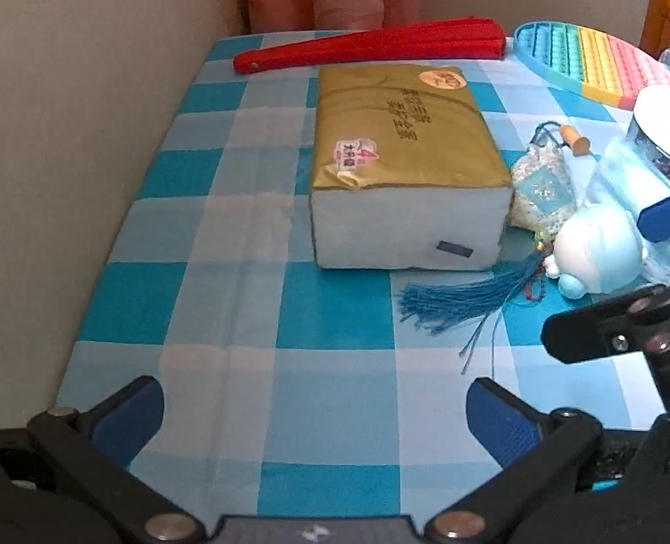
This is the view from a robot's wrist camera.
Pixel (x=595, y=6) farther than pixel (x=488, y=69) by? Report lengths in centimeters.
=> 58.4
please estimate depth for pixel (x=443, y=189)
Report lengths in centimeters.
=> 21.7
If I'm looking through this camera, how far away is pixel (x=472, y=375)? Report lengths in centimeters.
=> 21.5
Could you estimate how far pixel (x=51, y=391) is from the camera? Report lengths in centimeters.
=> 20.7
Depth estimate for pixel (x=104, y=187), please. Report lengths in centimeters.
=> 27.1
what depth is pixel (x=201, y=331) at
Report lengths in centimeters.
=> 23.6
